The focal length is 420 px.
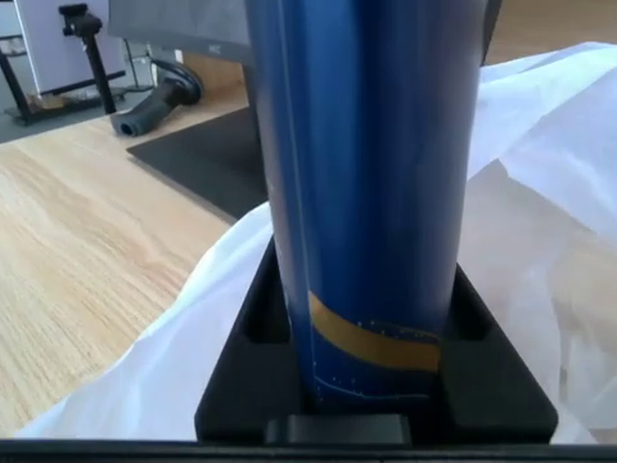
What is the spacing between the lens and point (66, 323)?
0.875 ft

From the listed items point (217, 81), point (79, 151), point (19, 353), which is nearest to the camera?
point (19, 353)

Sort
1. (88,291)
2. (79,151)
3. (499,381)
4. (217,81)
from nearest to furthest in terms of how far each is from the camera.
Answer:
1. (499,381)
2. (88,291)
3. (79,151)
4. (217,81)

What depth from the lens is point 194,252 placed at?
1.065 ft

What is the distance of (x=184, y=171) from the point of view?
0.418 metres

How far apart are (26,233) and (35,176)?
0.122m

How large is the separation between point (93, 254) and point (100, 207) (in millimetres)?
74

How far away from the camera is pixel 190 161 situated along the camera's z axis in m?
0.435

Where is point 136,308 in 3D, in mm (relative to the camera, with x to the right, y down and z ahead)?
(-111, 50, 276)

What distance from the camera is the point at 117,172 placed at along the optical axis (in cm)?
44.8

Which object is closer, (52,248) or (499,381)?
(499,381)

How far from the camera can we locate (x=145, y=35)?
440 mm

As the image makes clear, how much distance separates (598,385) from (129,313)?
0.266 metres

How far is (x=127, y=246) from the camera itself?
0.335 m

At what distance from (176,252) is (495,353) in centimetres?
28.5

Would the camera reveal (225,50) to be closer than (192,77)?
Yes

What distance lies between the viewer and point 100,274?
12.07 inches

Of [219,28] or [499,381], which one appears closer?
[499,381]

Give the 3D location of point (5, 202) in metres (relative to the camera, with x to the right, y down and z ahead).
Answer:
(-0.287, -0.027, 0.406)

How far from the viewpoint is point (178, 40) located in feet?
1.292

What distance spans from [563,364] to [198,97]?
54.9 cm

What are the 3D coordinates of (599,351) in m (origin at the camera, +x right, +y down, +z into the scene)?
(0.148, 0.061, 0.207)

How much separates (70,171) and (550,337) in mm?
469
